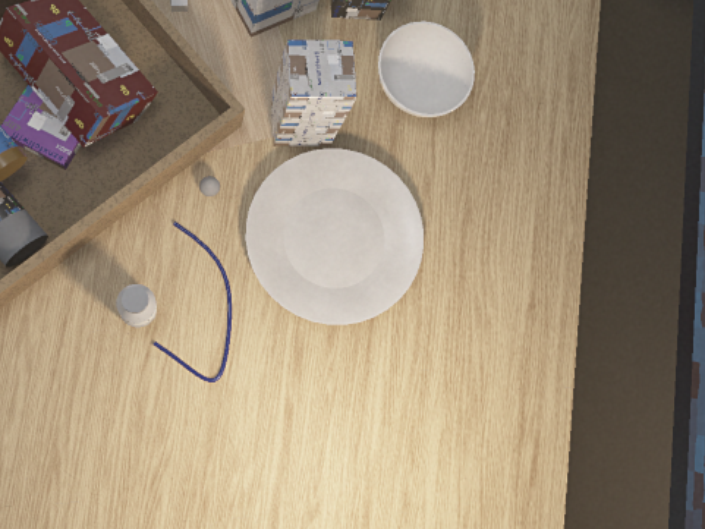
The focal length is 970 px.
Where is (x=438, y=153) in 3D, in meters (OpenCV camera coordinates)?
(0.121, -0.157, 1.353)

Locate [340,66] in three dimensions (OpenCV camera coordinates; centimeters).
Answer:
(-1.3, -23.0, 112.8)

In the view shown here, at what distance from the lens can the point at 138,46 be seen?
129.9cm

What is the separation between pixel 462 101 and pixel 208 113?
1.118 ft

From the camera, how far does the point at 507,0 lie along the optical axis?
4.624 feet

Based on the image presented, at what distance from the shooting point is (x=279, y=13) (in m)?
1.29

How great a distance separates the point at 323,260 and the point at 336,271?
0.02 metres

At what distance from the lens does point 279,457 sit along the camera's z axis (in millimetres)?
1252

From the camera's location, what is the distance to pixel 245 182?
1.30 meters

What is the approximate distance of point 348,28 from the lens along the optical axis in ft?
4.46

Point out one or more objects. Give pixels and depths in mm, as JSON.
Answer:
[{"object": "box", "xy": [312, 91], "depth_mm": 1117}, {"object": "bottle", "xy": [137, 305], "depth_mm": 1147}]

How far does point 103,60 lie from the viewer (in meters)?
1.21

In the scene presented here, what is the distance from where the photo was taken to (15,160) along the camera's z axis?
3.812 ft
